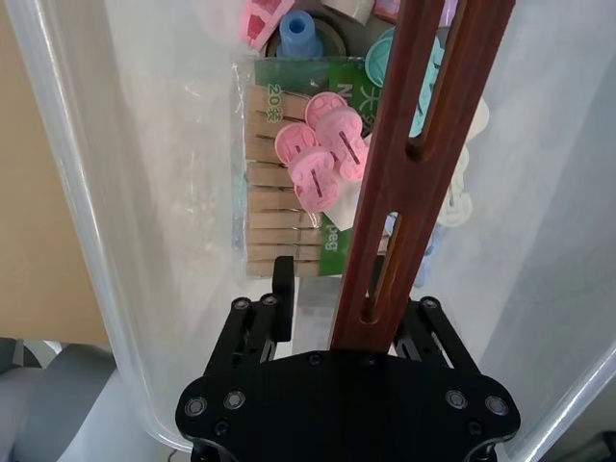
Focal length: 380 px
Comparing how far the surface at column 95, row 430 and the surface at column 242, row 131 are from the camera, the nearer is the surface at column 242, row 131.
Measured from the camera, the surface at column 338, row 213 is 0.244 metres away.
The surface at column 245, row 76 lies at roughly 0.220 metres from the camera.
The distance between the lens and the surface at column 208, row 21 is 0.210 metres.
The camera is separated from the surface at column 535, row 260 by 0.291 metres.
The estimated depth of the surface at column 588, row 162 from the camera is 0.244 metres.
The actual distance between the surface at column 588, row 162 and the surface at column 245, row 76 is close to 0.225 metres.
